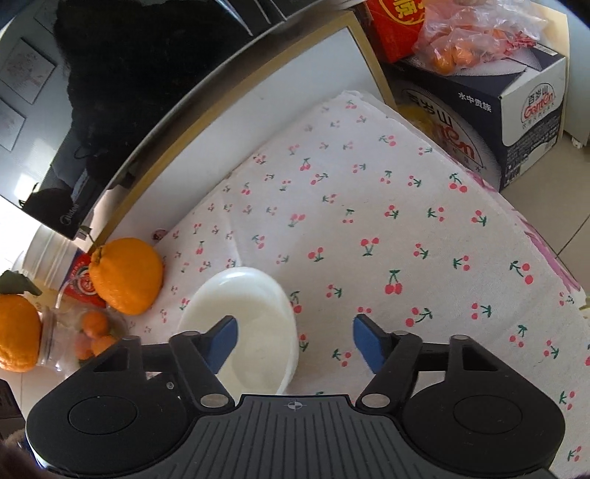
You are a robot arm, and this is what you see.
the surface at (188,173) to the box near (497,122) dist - 18.2 in
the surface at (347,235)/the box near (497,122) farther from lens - the box near (497,122)
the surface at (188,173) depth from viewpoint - 13.2 in
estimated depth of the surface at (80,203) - 10.0 in
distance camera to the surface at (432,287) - 6.3 in
